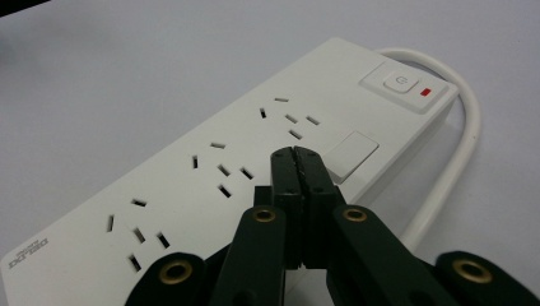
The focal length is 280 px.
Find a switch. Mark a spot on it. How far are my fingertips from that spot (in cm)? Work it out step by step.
Where the fingertips would meet: pixel (291, 169), depth ~ 11.2 cm
Switch: pixel (352, 152), depth ~ 12.4 cm
Ahead = object depth - fingertip depth = 12.4 - 11.2 = 1.2 cm
Right of the fingertips ~ 2.8 cm
Down from the fingertips ~ -0.7 cm
Distance = sqrt(ahead**2 + right**2 + down**2) = sqrt(1.2**2 + 2.8**2 + (-0.7)**2) = 3.1 cm
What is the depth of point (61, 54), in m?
0.259
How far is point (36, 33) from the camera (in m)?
0.292
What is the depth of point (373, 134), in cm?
12.9
